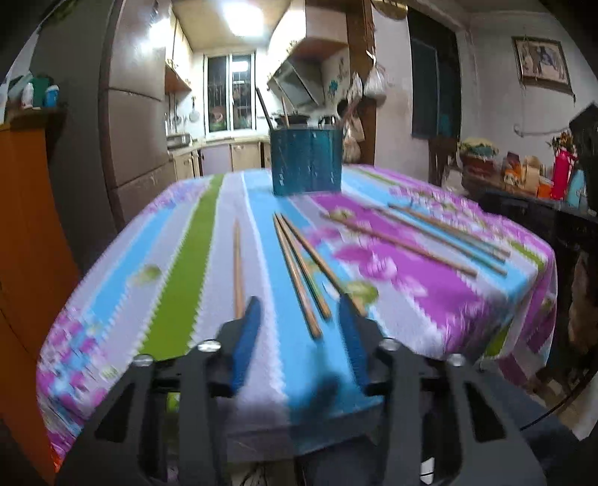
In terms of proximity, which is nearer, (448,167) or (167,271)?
(167,271)

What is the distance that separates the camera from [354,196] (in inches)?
18.25

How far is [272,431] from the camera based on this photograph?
9.4 centimetres

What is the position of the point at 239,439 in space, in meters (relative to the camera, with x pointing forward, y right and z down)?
(0.089, -0.033, 0.104)

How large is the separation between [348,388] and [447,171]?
2.014 meters

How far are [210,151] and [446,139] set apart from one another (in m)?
2.691

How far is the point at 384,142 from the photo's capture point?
1.427 m

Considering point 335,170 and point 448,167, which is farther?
point 448,167

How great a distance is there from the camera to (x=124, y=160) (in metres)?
0.582

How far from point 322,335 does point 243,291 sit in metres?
0.086

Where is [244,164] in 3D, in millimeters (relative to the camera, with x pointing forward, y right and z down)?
(2813, -724, -1082)

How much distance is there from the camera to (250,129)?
3145mm

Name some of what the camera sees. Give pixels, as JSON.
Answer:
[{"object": "cluttered dark side table", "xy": [522, 200]}]

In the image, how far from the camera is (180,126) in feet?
8.694

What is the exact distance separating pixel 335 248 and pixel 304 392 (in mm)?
181

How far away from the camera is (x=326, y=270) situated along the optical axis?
8.97 inches

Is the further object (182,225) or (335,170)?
(335,170)

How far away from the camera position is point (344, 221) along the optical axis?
344 mm
